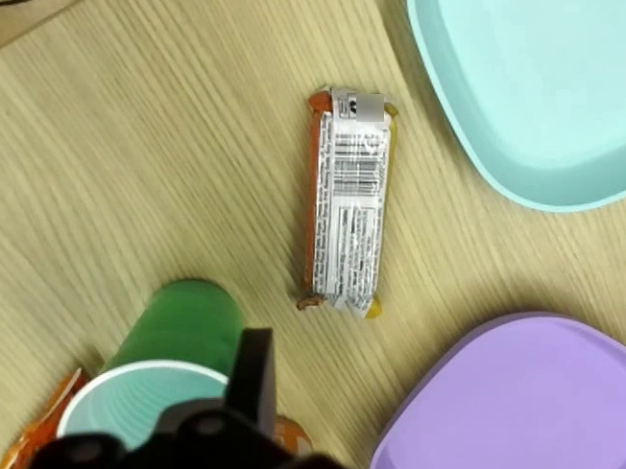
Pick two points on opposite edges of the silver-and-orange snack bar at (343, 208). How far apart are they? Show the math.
Actual size ≈ 11.7 cm
Edges: (334, 306), (354, 90)
Apparent size = √((354 - 334)² + (306 - 90)²) = 217 px
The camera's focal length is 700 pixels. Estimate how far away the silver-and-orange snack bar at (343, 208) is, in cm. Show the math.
Depth = focal length · actual size / apparent size = 700 · 11.7 / 217 = 37.7 cm
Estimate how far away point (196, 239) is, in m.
0.391
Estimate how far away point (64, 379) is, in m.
0.416
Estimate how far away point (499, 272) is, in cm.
41.6
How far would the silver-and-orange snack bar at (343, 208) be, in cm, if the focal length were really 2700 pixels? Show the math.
Depth = focal length · actual size / apparent size = 2700 · 11.7 / 217 = 145.6 cm
